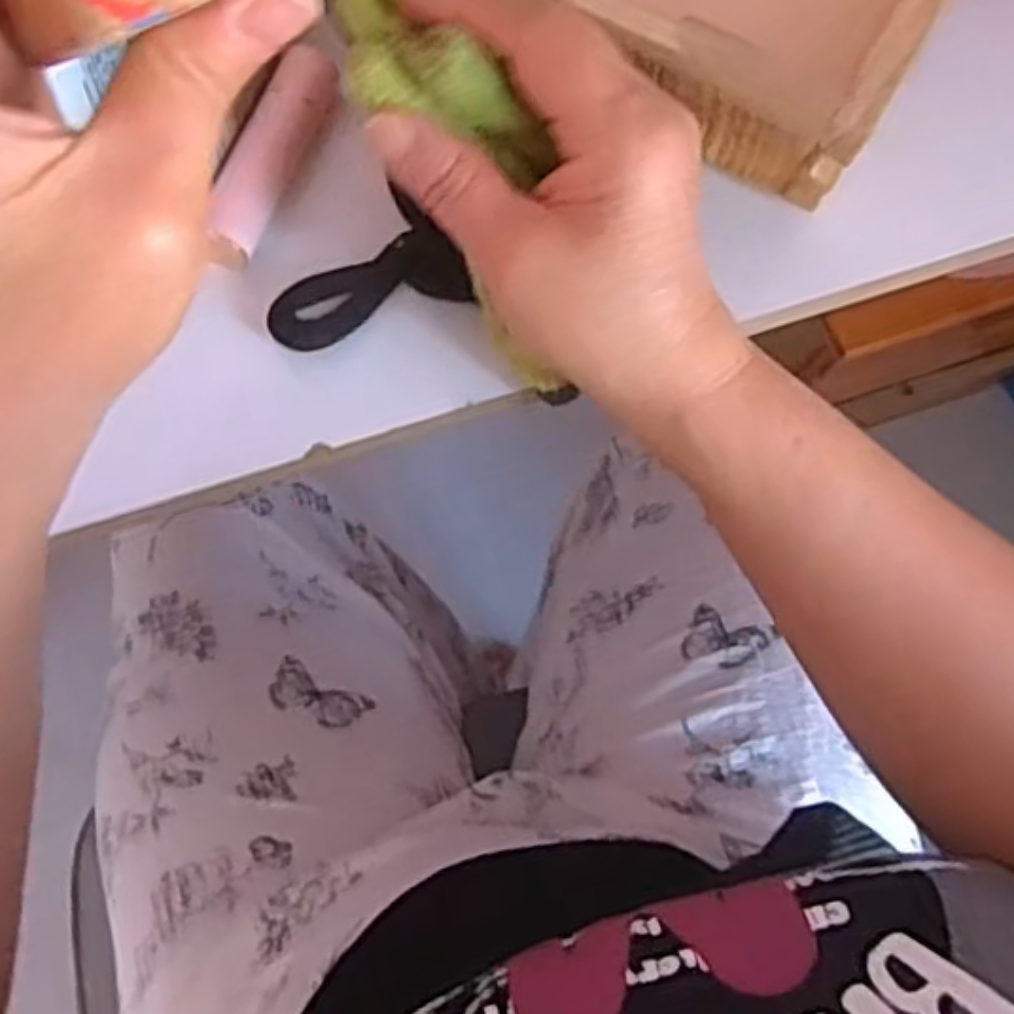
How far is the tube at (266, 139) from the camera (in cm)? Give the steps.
Endpoints: (328, 50), (212, 263)
Actual size: about 8.1 cm
Size in pixels = sqrt((328 - 212)^2 + (263 - 50)^2) = 243 px
Focal length: about 1070 px
Depth = focal length * actual size / size in pixels = 1070 * 8.1 / 243 = 35.7 cm
